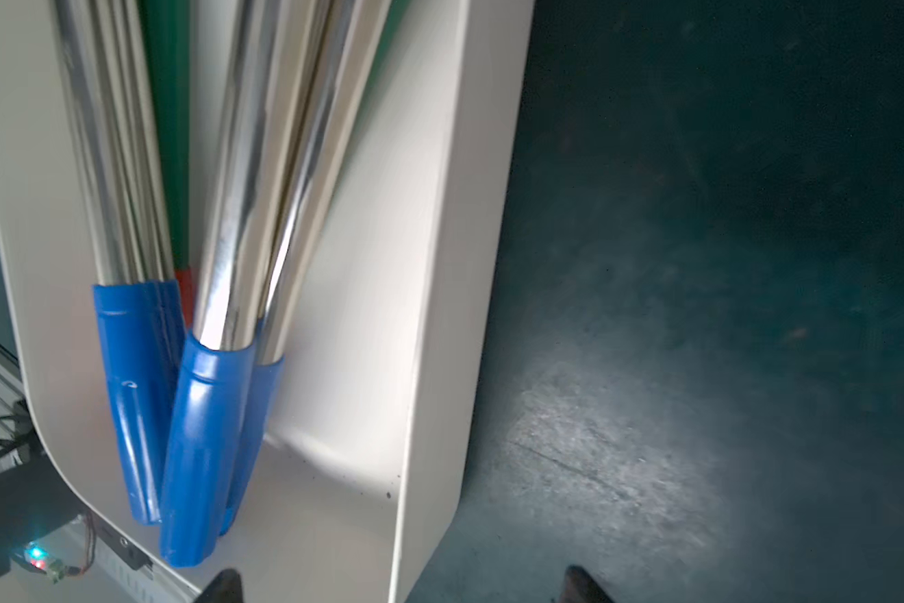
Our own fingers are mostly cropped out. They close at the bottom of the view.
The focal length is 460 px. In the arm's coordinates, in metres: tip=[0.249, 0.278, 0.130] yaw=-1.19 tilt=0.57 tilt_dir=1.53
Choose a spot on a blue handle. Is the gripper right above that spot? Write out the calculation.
Blue handle: pixel (216, 371)
Spot straight below the gripper: (537, 402)
Error right in the picture ≈ -0.109 m
Error up in the picture ≈ 0.015 m
Picture right, in the arm's axes = (cos(yaw), sin(yaw)) = (cos(-1.19), sin(-1.19)) = (0.372, -0.928)
Picture up, in the arm's axes = (-sin(yaw), cos(yaw)) = (0.928, 0.372)
Move = error right · picture right + error up · picture up = -0.109 · (0.372, -0.928) + 0.015 · (0.928, 0.372) = (-0.027, 0.107) m
Goal = tip + move = (0.249, 0.278) + (-0.027, 0.107) = (0.222, 0.385) m
Distance to move = √((-0.027)² + 0.107²) = 0.110 m
Lined up (within 0.02 m)? 0.110 ≥ 0.02, so no
